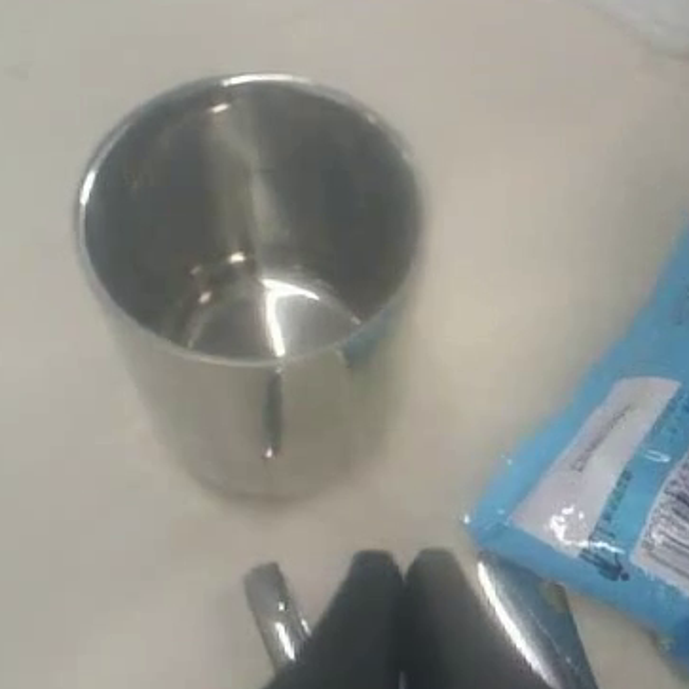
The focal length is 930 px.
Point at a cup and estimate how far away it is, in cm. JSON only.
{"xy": [251, 209], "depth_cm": 21.5}
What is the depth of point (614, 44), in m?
0.316
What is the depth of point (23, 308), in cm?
25.5
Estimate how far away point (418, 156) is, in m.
0.289
